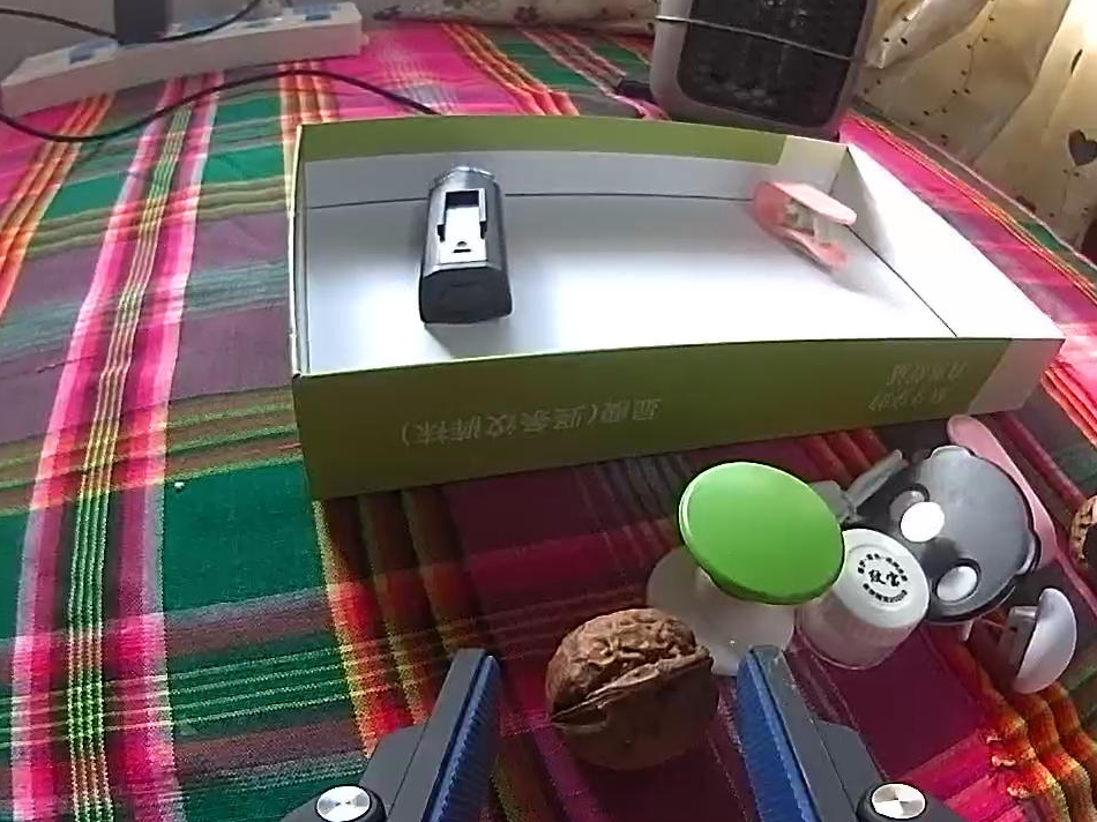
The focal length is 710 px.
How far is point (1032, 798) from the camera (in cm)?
13.1
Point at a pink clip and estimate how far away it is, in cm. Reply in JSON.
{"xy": [786, 208], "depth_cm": 26.9}
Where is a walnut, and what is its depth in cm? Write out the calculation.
Location: (632, 692)
Opposite edges: (551, 709), (711, 669)
Apparent size = √((711 − 551)² + (709 − 669)²) = 165 px
Real size ≈ 2.8 cm
Distance = focal length × real size / apparent size = 710 × 2.8 / 165 = 12.0 cm
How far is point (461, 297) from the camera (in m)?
0.190
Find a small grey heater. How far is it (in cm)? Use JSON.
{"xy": [767, 5], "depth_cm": 31.1}
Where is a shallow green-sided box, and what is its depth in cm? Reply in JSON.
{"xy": [812, 343], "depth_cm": 16.5}
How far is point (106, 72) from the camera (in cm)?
30.4
